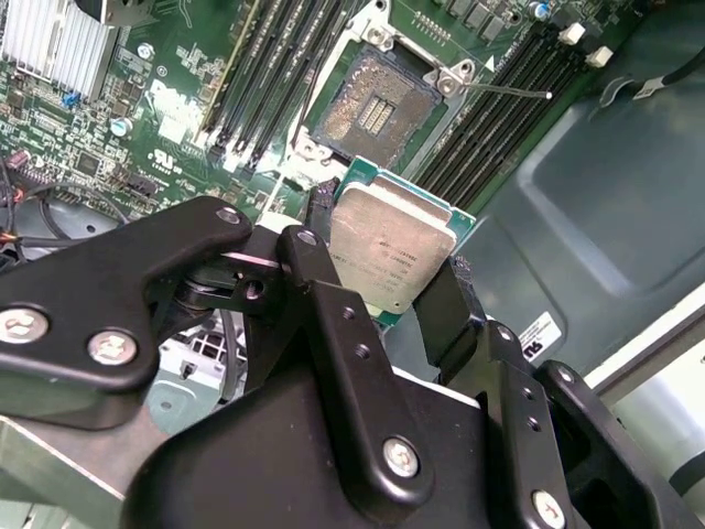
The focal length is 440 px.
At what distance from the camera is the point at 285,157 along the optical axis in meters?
0.258

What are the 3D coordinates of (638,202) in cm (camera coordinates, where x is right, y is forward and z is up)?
(12.2, 18.3, 2.5)

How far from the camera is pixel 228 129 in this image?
0.245 m

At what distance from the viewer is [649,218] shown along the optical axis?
17.4 centimetres

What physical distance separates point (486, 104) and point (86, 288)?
9.02 inches

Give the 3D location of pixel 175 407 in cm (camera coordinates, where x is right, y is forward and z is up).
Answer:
(-10.3, 25.5, -8.6)

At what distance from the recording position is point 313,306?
8.6cm

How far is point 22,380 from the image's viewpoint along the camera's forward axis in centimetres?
5.3

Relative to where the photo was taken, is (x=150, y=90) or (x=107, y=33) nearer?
(x=107, y=33)

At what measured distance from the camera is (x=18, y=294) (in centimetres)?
6.1

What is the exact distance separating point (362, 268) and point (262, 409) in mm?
87

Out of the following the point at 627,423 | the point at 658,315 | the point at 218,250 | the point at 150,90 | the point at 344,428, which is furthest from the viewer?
the point at 627,423

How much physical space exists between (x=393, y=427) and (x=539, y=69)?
9.18 inches

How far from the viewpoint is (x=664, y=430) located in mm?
336

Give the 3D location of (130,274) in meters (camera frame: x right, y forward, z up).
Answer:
(-0.038, 0.075, -0.002)

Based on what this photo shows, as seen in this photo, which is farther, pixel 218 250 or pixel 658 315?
pixel 658 315

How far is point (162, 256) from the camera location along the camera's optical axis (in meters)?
0.083

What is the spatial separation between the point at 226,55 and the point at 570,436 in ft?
0.751

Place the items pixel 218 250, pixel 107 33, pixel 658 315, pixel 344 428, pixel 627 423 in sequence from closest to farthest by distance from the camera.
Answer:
1. pixel 344 428
2. pixel 218 250
3. pixel 658 315
4. pixel 107 33
5. pixel 627 423

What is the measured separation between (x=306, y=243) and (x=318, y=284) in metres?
0.022

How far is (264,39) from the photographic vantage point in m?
0.222

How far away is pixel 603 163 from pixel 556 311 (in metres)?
0.079
